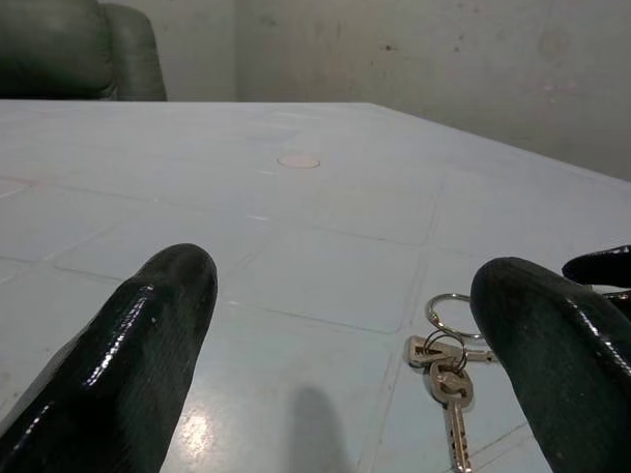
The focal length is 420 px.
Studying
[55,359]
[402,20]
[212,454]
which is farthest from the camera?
[402,20]

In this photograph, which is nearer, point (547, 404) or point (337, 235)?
point (547, 404)

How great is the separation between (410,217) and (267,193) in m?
0.129

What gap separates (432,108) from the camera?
35.89 inches

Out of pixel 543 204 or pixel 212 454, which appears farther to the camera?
pixel 543 204

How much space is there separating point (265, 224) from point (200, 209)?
0.057 m

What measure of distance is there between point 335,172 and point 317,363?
0.289 meters

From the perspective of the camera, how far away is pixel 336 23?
110.7 centimetres

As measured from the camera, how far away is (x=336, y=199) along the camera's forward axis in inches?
14.89

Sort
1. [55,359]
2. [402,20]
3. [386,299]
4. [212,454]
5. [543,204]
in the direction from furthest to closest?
[402,20] → [543,204] → [386,299] → [212,454] → [55,359]

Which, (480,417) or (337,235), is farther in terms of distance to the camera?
(337,235)

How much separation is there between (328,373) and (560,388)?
0.127 meters

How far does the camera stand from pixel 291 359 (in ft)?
0.634

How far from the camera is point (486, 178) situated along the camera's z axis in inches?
18.91

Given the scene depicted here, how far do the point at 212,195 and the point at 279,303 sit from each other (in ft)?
0.544

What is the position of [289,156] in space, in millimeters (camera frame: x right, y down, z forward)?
(-30, -94, 488)

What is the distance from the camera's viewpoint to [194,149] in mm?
479

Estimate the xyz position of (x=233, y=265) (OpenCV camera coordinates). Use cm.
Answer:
(-5.1, 1.8, 26.2)

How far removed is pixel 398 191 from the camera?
0.410 meters

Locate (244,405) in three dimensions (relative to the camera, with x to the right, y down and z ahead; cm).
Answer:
(-2.9, 6.8, 16.8)

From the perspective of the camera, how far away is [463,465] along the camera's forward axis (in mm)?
152

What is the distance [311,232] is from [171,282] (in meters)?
0.238

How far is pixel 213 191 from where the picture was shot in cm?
37.0
